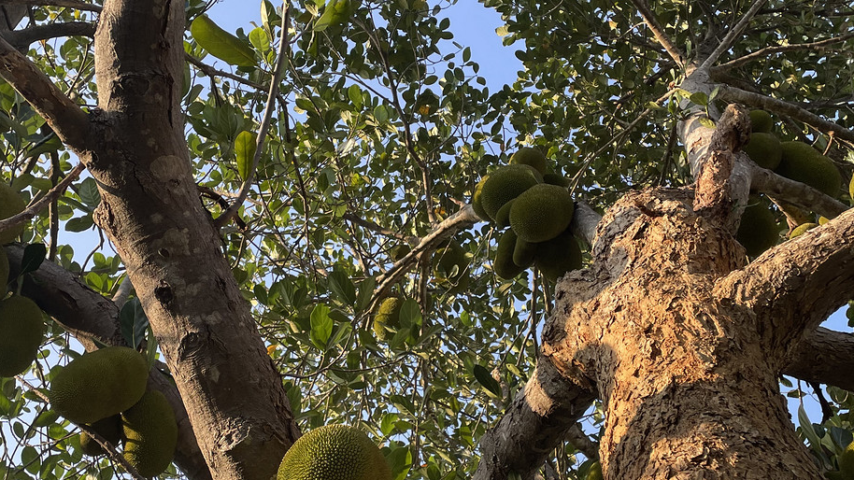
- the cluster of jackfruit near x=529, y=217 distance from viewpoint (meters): 3.33
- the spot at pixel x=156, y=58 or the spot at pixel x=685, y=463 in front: spot at pixel x=685, y=463
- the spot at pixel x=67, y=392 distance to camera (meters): 2.62
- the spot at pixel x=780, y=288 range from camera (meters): 2.12
